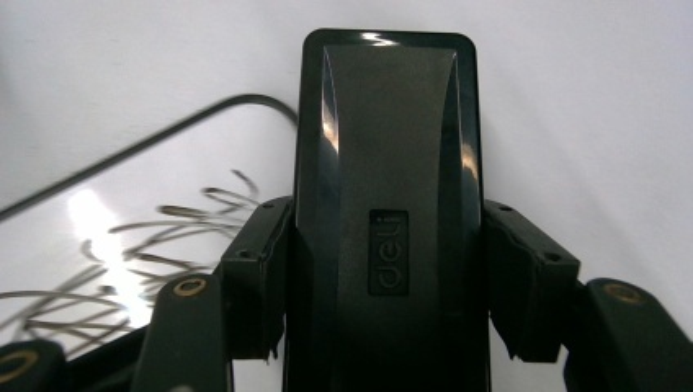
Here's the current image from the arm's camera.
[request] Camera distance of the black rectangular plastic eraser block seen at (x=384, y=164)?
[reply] 0.080 metres.
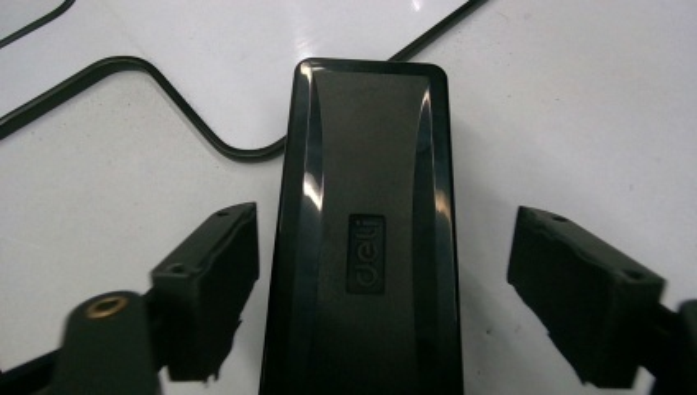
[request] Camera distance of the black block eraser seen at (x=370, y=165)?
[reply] 0.101 metres.
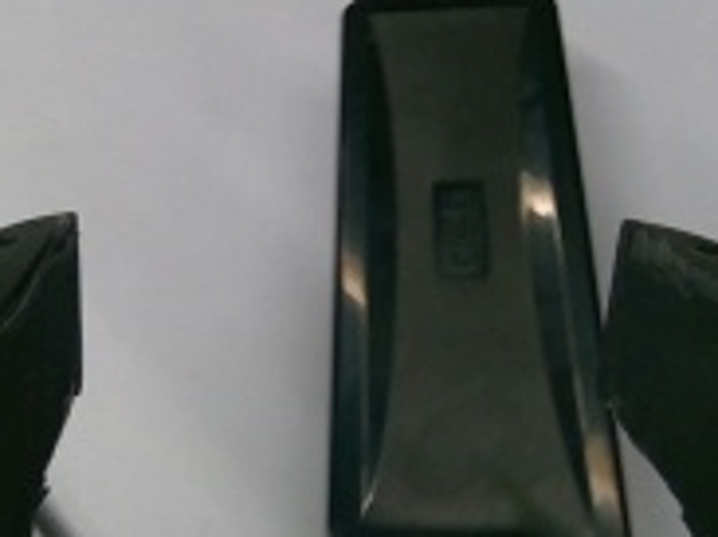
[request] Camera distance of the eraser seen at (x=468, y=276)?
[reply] 0.166 metres.
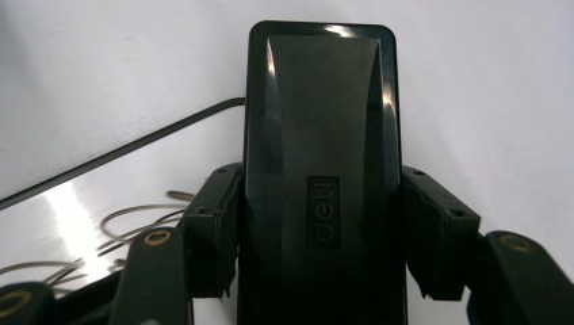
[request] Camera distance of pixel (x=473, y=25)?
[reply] 0.158 metres.
